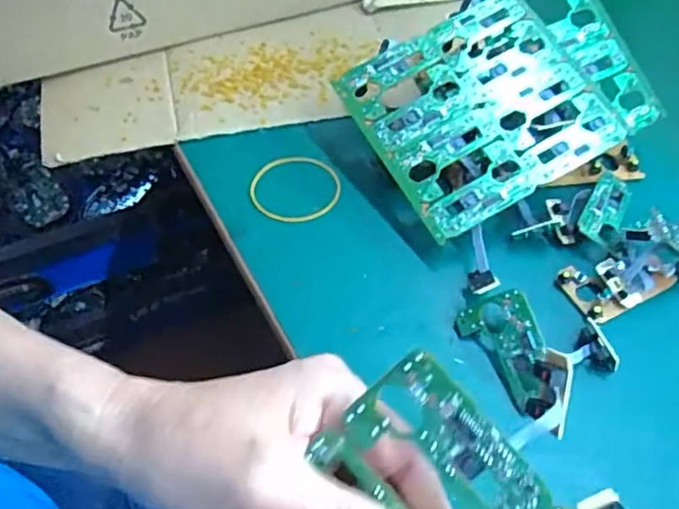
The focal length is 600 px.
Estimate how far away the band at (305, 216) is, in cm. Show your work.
Edges: (248, 190), (341, 190)
Real size: about 6.2 cm
Size in pixels = 341 - 248 = 93 px
Distance = focal length * real size / size in pixels = 600 * 6.2 / 93 = 40.0 cm
